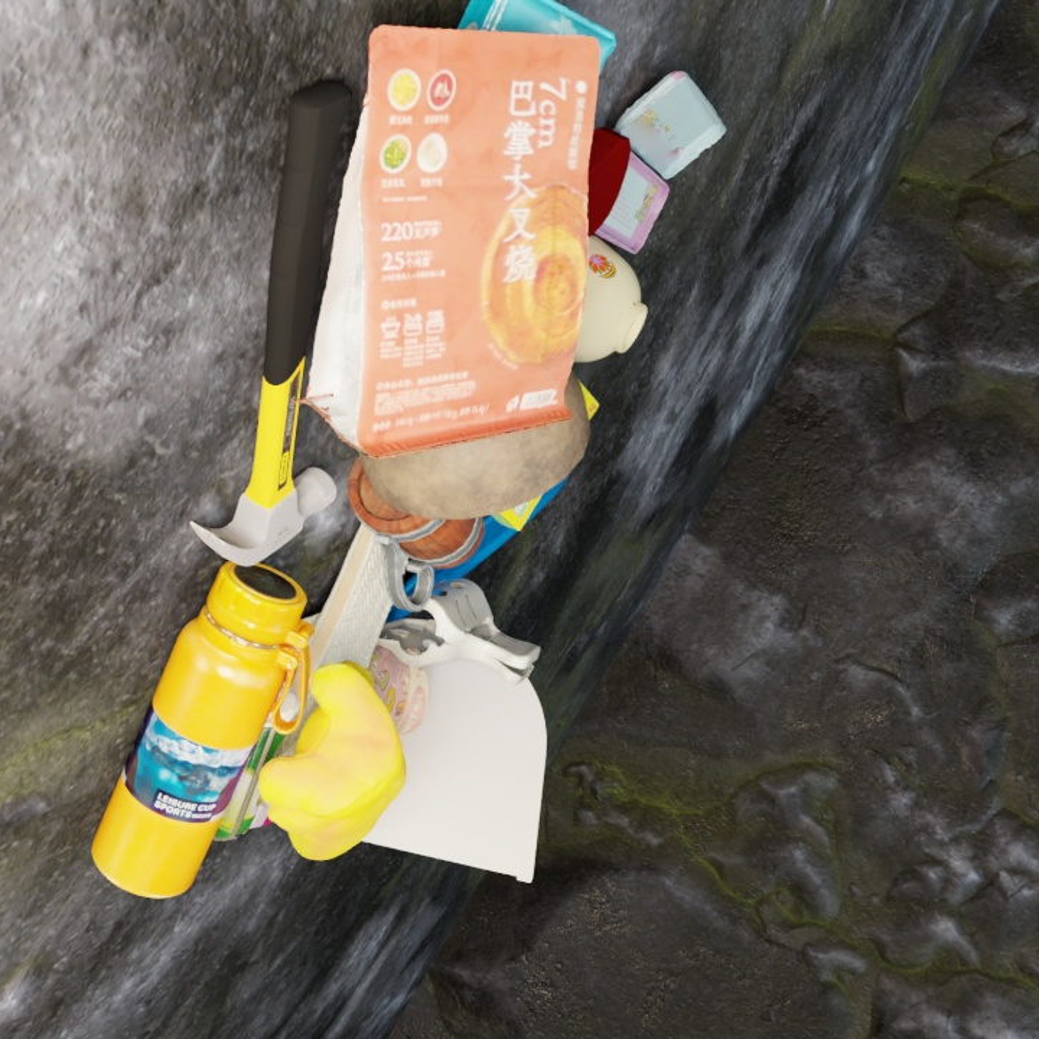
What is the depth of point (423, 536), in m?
0.97
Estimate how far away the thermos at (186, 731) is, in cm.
89.1
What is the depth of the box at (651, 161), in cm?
117.2
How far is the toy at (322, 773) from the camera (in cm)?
99.6
